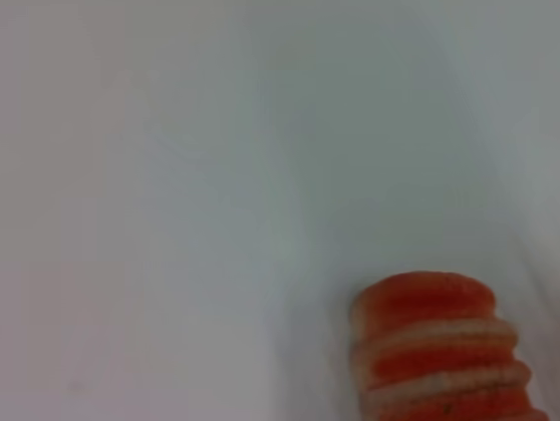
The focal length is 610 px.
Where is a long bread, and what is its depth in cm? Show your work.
Position in the image: (440, 351)
Endpoints: (352, 346), (515, 346)
Span in pixels = 515 - 352 = 163 px
Physical span ≈ 5.3 cm
Depth = focal length · physical span / span in pixels = 610 · 5.3 / 163 = 19.8 cm
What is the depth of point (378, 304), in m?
0.20
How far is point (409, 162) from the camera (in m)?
0.27
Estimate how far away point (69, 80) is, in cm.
23.9
